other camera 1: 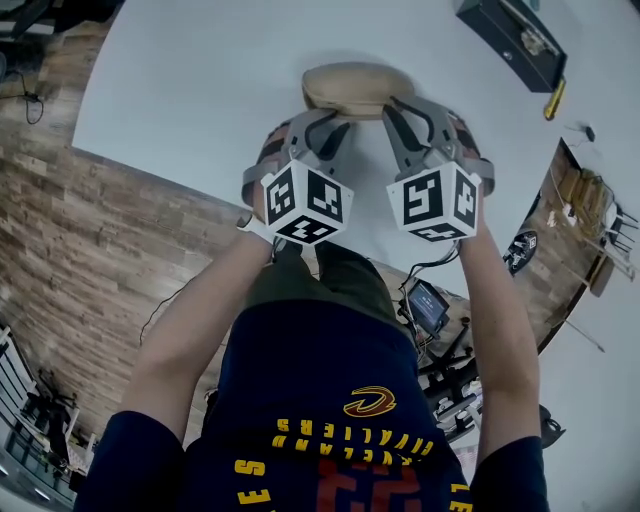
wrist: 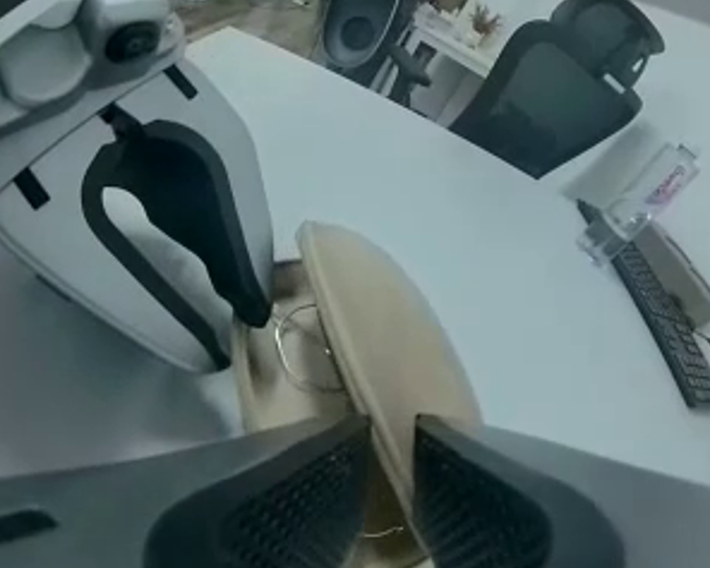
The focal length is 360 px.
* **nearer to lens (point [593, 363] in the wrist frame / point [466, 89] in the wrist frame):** point [593, 363] in the wrist frame
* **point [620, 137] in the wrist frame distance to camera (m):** 0.852
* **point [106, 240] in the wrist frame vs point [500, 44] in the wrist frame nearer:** point [106, 240] in the wrist frame
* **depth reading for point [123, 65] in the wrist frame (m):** 0.095
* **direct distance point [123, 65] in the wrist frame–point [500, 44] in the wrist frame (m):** 2.325
